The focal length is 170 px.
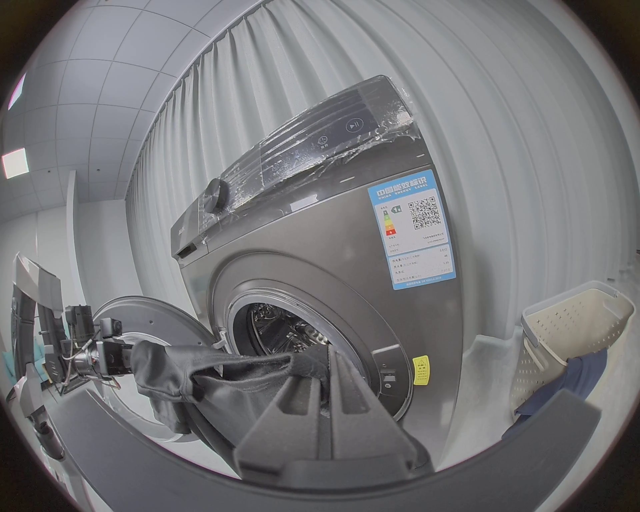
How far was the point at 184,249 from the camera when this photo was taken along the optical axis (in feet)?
1.135

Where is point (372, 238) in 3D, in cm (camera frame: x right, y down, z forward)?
(5.4, -1.8, 17.5)

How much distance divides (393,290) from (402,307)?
0.077 ft

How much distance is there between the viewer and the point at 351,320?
0.217 metres

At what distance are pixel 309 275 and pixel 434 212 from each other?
0.164m

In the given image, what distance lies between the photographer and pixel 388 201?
0.524ft

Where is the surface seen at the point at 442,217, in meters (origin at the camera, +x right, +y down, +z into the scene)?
(0.116, -0.037, 0.142)

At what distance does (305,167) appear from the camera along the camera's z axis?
0.177 meters

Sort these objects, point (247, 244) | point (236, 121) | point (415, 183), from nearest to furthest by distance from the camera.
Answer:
point (415, 183) < point (247, 244) < point (236, 121)

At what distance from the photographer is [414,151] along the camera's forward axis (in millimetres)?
139

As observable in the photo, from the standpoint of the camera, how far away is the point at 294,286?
9.76 inches

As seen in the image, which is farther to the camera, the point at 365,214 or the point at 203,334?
the point at 203,334

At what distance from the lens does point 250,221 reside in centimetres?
23.7

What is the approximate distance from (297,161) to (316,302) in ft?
0.600

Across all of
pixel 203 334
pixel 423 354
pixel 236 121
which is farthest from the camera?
pixel 236 121

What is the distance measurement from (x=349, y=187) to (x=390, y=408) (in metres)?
0.346

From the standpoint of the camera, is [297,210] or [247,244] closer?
[297,210]

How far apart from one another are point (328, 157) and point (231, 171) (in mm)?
176

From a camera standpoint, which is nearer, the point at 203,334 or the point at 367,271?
the point at 367,271

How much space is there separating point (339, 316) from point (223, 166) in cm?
114.1

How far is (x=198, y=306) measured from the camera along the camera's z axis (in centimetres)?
39.3

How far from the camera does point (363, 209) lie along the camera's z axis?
172 mm

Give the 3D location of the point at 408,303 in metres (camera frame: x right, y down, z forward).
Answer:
(0.096, 0.052, 0.172)
